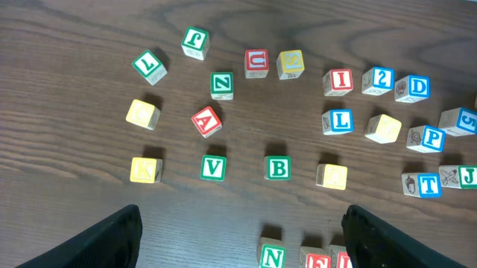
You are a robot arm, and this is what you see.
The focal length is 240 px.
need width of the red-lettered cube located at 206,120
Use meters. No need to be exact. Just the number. 0.03
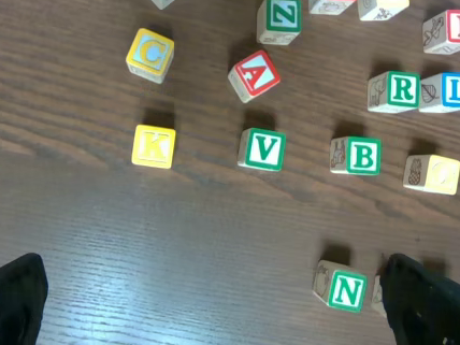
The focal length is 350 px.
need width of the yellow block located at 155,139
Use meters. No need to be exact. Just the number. 0.03
